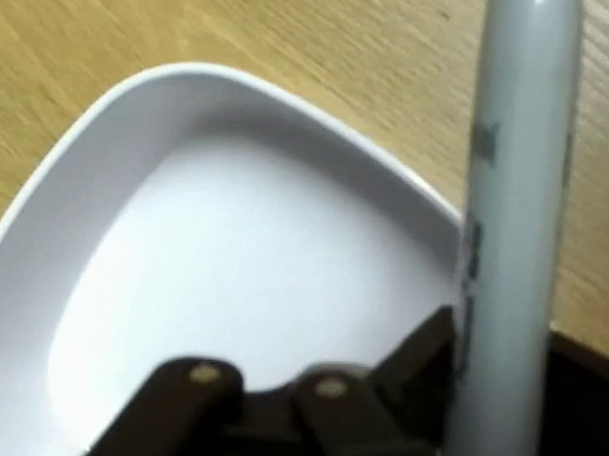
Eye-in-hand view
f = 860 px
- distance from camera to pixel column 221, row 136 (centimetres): 30.9
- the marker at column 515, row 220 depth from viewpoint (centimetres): 13.0
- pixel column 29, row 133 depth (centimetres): 33.9
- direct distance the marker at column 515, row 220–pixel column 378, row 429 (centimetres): 3.9
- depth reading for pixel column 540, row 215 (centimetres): 13.0
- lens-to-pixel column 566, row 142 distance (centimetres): 13.1
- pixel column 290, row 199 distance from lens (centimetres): 31.0
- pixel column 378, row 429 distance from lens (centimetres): 11.2
